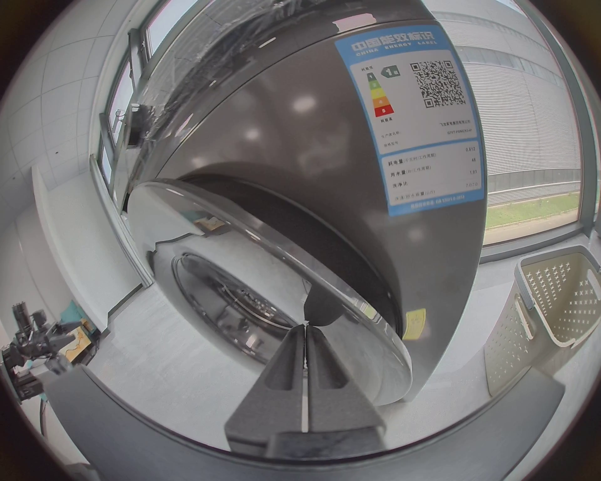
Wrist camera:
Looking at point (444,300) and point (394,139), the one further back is point (444,300).
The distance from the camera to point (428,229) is 9.1 centimeters.
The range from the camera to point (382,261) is 11.5 centimeters.
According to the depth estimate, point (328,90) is 7.1 centimeters from the camera.
